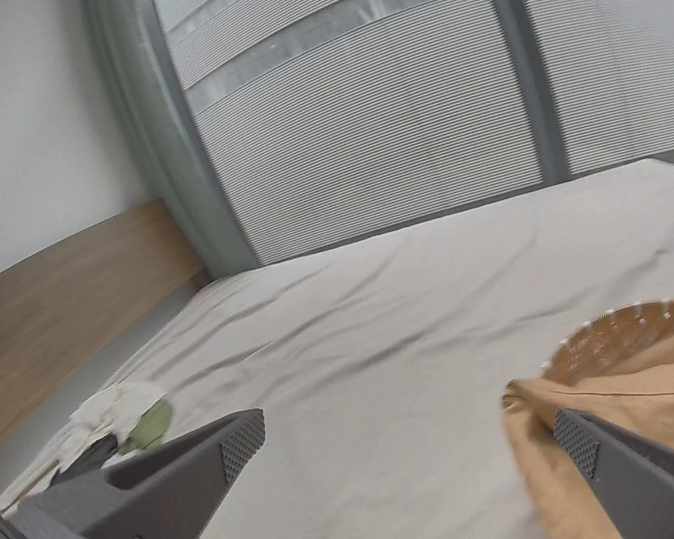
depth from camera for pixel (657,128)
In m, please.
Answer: The depth is 0.687 m.
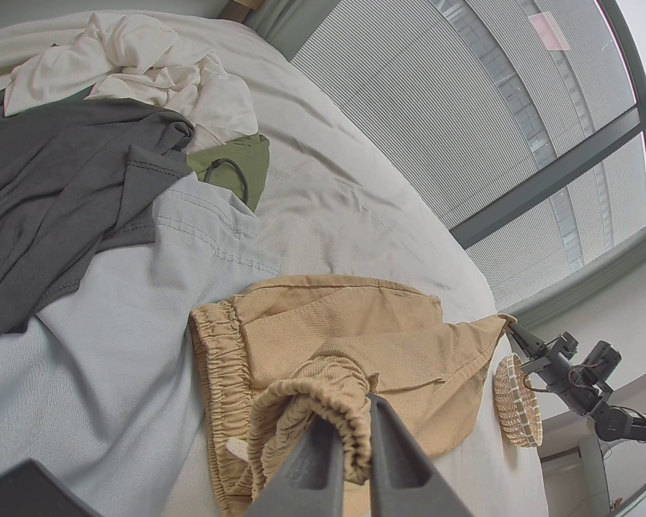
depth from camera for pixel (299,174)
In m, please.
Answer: The depth is 0.377 m.
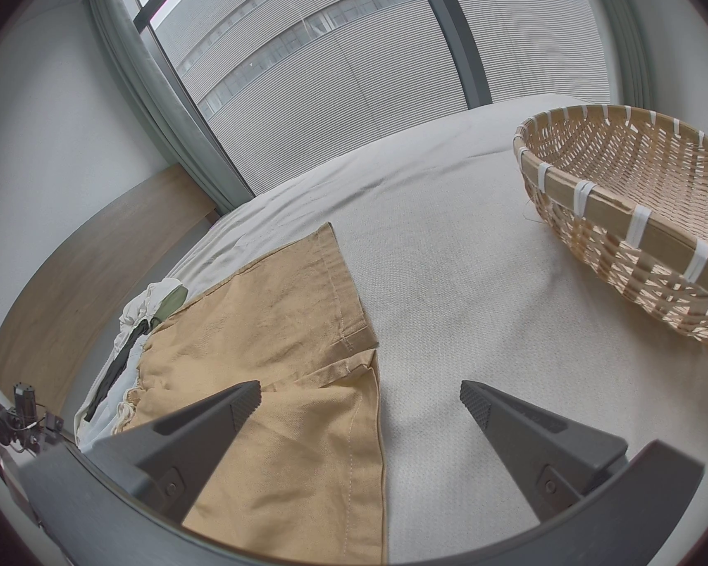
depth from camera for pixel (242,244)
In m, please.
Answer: The depth is 0.511 m.
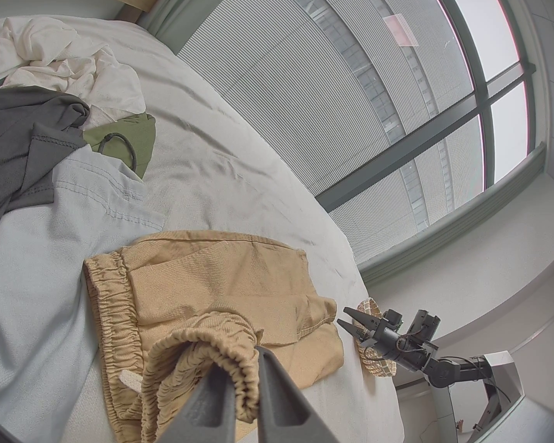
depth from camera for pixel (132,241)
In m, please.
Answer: The depth is 0.160 m.
